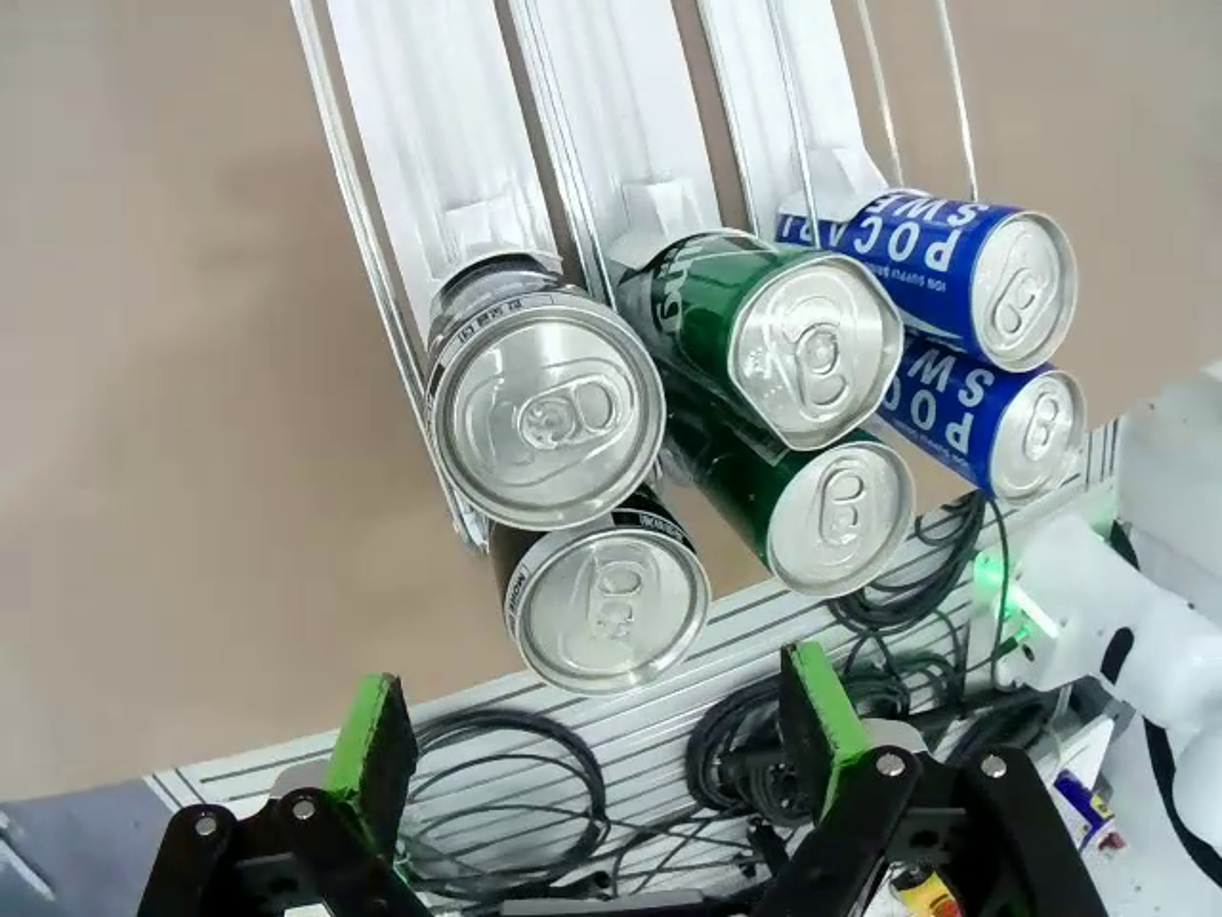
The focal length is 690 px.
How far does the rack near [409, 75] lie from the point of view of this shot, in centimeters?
I'd say 23.4cm.
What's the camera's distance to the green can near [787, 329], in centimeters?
Somewhere near 16.5cm.
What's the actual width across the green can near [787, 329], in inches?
Approximately 1.7in.
